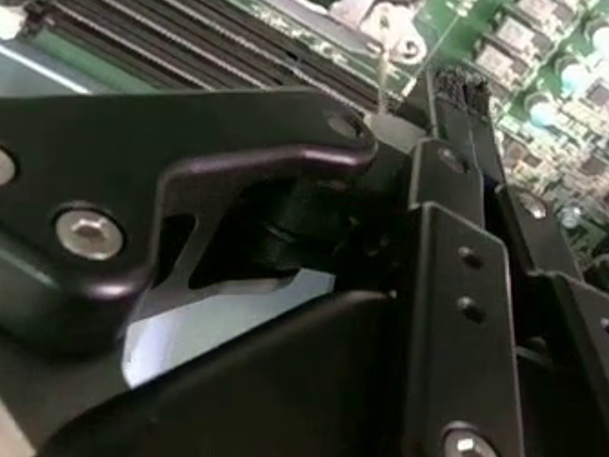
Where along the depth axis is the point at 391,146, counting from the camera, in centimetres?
13.5 centimetres.

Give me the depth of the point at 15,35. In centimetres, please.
22.1 centimetres.

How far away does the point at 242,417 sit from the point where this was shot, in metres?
0.071 metres.

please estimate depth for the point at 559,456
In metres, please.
0.083 metres.

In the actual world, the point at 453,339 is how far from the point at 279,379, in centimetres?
2.1 centimetres.

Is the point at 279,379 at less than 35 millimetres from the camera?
No.

